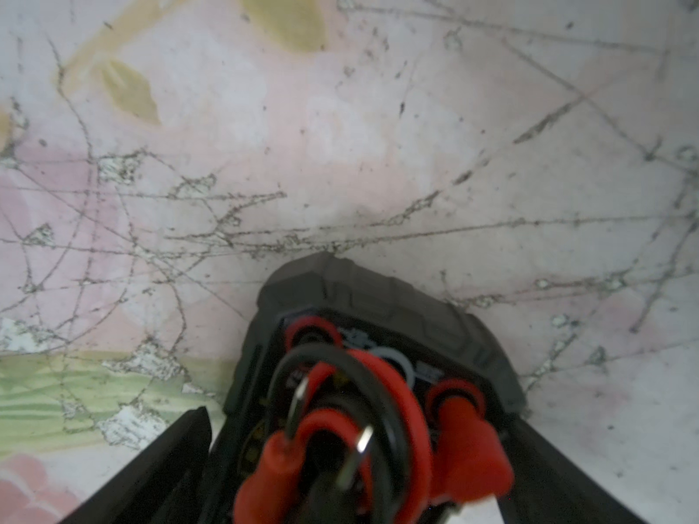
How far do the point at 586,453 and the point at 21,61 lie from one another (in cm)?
20.8

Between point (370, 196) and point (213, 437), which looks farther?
point (213, 437)

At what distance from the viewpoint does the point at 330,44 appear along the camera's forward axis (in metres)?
0.076

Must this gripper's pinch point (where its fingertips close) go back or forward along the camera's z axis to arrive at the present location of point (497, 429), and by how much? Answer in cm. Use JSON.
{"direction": "back", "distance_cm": 2.8}

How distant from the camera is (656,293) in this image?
8.5cm

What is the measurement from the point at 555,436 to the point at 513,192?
3.00 inches

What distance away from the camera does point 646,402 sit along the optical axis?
93mm

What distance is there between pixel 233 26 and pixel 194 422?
10.4 cm

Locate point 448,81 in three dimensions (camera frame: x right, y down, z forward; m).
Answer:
(0.026, -0.044, 0.076)

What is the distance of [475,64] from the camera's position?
75 millimetres

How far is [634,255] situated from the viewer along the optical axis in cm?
8.3

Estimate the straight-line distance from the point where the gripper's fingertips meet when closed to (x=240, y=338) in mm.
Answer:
44

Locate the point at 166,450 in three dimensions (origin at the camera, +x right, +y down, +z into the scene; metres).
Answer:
(-0.047, 0.045, 0.075)

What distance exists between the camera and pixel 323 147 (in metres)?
0.082

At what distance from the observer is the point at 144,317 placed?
0.326 ft

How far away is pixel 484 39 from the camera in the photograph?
0.074 metres

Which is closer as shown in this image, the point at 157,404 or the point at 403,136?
the point at 403,136

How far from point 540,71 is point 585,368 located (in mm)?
81

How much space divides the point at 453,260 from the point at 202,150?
0.079 m

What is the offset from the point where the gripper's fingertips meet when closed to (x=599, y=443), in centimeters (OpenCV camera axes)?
(8.2, 0.6, 0.2)

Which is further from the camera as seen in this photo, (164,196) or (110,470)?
(110,470)

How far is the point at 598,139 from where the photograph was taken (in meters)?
0.077

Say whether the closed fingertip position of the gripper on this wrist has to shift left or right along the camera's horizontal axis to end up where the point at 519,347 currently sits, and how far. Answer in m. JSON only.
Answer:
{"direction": "right", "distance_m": 0.054}

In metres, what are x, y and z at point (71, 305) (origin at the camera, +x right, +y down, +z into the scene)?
(-0.098, 0.014, 0.101)

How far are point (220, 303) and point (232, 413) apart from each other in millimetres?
37
